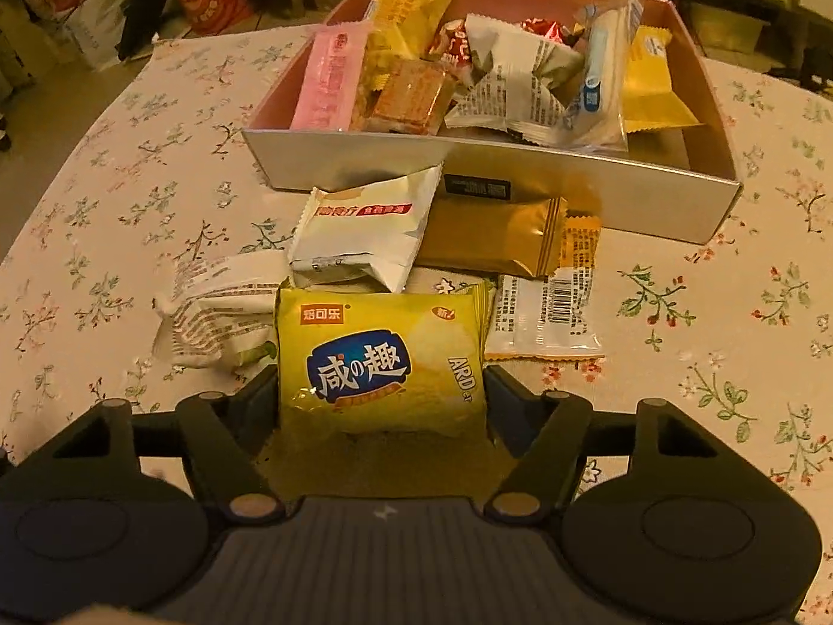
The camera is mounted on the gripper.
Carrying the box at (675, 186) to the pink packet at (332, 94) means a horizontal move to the left in the frame.
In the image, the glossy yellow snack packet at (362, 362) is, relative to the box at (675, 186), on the left.
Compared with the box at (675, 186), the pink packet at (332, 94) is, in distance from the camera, farther.
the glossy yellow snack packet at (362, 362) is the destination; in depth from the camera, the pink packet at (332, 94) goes closer
